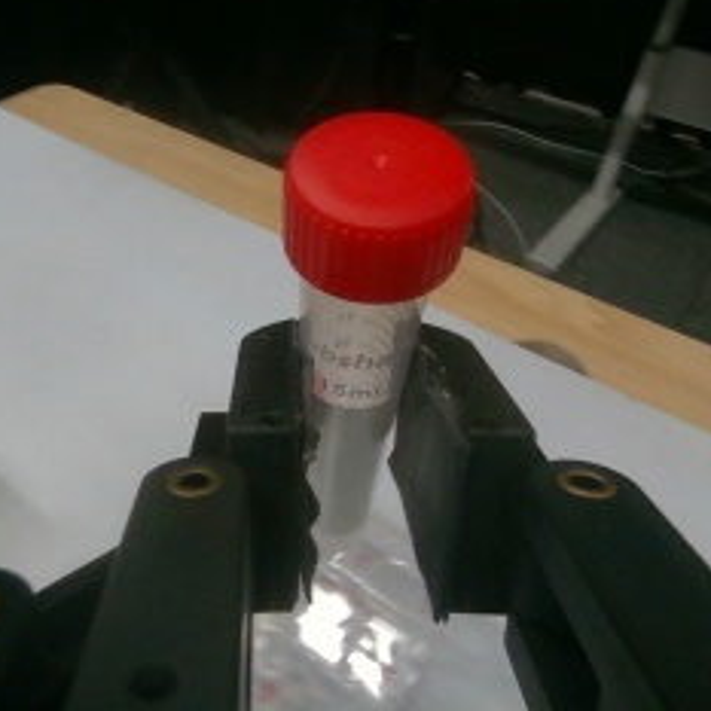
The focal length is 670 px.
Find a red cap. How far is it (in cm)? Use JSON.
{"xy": [379, 184], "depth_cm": 6.0}
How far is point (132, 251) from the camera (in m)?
0.436
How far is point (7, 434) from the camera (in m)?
0.327
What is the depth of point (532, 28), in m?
1.923
